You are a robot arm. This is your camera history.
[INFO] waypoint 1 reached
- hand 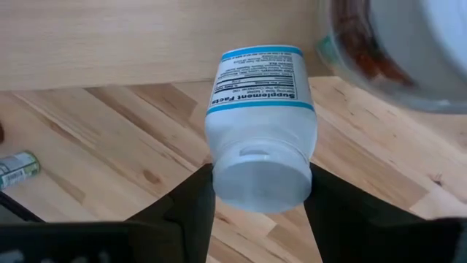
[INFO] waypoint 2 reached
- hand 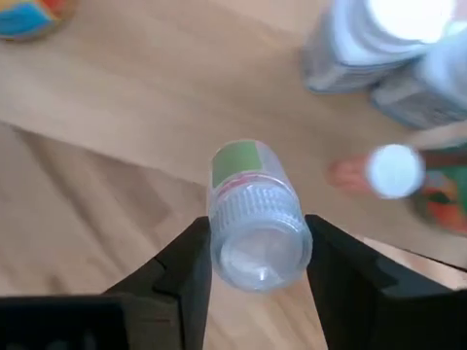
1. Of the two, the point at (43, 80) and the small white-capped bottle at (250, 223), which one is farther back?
The point at (43, 80).
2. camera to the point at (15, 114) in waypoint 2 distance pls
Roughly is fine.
20 cm.
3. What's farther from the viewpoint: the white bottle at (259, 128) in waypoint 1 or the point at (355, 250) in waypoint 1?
The white bottle at (259, 128) in waypoint 1.
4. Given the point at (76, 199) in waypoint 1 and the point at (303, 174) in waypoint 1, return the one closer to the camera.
The point at (303, 174) in waypoint 1.
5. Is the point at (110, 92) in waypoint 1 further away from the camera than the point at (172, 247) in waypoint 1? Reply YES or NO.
YES.
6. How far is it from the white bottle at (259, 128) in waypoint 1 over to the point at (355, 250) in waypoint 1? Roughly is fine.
5 cm.
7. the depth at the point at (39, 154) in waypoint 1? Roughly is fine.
42 cm.
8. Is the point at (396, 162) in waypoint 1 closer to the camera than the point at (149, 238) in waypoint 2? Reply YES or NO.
YES.
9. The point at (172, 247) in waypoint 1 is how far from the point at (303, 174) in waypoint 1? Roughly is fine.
5 cm.
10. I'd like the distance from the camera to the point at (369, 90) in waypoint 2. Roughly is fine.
22 cm.
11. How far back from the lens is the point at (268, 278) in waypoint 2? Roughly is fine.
10 cm.
